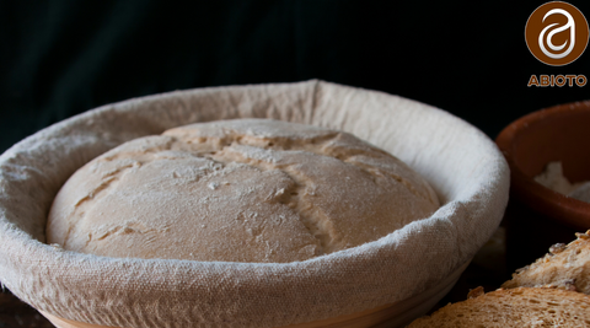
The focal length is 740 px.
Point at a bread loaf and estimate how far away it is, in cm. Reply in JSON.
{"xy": [239, 193], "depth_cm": 34.8}
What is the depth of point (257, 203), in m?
0.343
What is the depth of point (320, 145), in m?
0.410
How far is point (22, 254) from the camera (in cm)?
30.5
